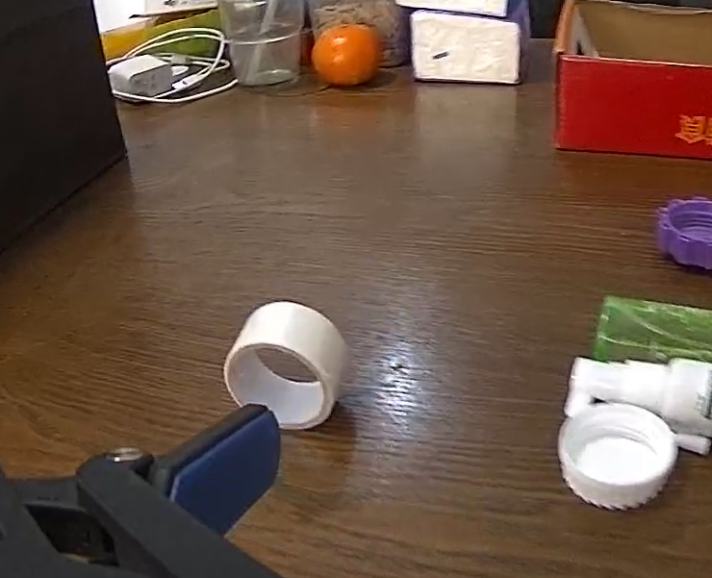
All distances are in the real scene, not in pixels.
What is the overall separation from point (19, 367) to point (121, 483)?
0.935 ft

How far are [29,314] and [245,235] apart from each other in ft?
0.457

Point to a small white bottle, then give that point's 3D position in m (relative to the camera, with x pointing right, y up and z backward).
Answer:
(707, 396), at (0.127, -0.042, -0.240)

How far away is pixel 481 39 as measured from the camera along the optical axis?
2.017 feet

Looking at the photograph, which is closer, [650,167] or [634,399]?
[634,399]

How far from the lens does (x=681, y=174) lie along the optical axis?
1.463ft

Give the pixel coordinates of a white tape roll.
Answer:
(286, 377)

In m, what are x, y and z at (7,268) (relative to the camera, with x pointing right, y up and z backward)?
(-0.228, 0.009, -0.428)

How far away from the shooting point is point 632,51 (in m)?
0.641

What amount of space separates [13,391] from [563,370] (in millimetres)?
261

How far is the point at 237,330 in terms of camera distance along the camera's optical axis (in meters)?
0.351

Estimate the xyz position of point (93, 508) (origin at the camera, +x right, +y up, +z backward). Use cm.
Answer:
(-3.6, -2.9, -8.9)

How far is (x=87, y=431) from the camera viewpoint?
0.299m

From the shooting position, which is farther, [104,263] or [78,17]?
[78,17]

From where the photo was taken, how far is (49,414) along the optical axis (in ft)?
1.018

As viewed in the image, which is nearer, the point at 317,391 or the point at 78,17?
the point at 317,391

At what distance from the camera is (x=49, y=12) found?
1.500 feet

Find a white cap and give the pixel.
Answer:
(618, 456)

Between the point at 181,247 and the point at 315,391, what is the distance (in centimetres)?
17.7

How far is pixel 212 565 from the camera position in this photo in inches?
2.93
